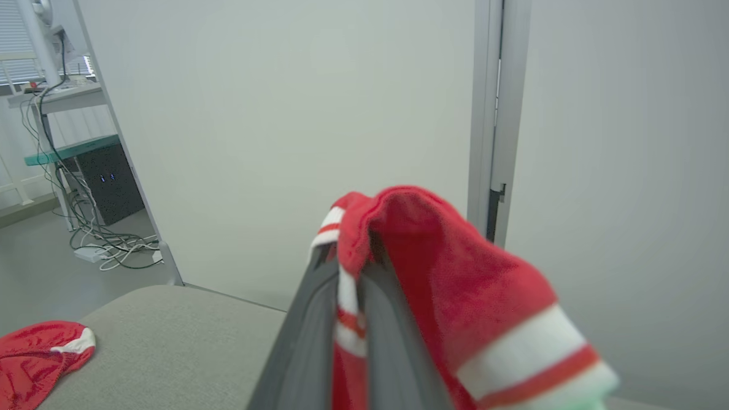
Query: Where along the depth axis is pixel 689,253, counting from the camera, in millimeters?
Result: It's roughly 427mm from the lens.
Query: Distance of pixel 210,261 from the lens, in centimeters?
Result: Approximately 94cm.
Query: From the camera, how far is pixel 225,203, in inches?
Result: Close to 31in.
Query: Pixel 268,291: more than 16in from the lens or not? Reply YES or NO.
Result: YES.
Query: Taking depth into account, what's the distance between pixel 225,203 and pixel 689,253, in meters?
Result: Estimated: 0.93m.
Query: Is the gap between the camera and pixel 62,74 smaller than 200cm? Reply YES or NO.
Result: YES.
